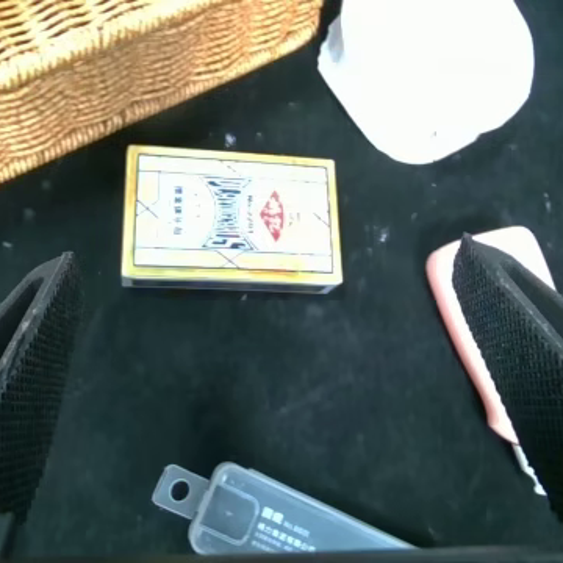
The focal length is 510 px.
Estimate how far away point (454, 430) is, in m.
0.229
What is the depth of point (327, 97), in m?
0.268
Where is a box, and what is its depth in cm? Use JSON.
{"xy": [230, 211], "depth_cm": 22.4}
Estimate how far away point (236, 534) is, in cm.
19.4
